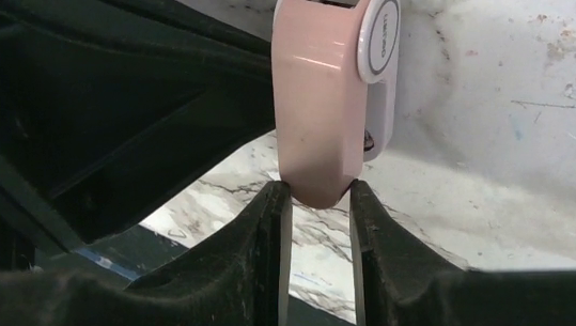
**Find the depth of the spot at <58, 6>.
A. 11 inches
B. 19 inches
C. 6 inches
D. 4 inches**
D.

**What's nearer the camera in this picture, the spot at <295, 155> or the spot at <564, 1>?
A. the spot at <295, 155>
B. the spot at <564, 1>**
B.

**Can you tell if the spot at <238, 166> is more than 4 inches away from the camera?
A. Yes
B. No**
A.

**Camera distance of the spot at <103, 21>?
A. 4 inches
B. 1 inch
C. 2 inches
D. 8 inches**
A.

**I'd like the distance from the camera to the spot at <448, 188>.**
6 inches.

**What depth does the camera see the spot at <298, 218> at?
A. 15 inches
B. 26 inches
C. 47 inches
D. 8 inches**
D.

